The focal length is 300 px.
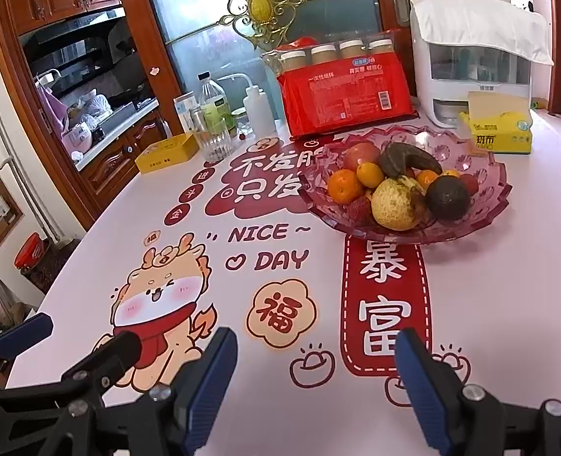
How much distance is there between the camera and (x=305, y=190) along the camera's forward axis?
37.2 cm

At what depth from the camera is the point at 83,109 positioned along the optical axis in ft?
4.923

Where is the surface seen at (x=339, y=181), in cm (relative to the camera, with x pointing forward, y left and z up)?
(37.8, -7.5, 6.0)

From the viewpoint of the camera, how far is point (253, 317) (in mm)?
334

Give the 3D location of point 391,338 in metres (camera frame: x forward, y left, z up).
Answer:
(0.266, -0.108, -0.108)

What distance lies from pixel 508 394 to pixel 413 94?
0.715 meters

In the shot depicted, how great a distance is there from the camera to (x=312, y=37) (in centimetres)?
67.2

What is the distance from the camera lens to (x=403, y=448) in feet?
0.601

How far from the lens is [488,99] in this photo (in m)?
0.443

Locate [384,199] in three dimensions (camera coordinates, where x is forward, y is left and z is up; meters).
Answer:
(0.336, -0.120, 0.034)

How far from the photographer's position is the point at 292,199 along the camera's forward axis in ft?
1.606

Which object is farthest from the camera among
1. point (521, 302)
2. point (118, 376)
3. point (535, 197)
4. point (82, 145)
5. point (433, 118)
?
point (82, 145)

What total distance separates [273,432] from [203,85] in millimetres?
768

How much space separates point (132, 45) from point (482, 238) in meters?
2.649

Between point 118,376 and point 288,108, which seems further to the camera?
point 288,108

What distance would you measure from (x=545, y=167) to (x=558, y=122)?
277.6cm

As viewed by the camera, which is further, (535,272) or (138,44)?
(138,44)

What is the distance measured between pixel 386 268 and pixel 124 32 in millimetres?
2669

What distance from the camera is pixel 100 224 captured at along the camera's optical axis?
0.661 meters

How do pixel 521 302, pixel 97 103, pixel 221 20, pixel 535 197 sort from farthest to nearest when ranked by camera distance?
1. pixel 97 103
2. pixel 221 20
3. pixel 535 197
4. pixel 521 302

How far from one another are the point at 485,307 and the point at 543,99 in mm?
3390

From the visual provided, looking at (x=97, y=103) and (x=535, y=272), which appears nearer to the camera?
(x=535, y=272)

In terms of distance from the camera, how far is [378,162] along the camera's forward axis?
1.158 feet
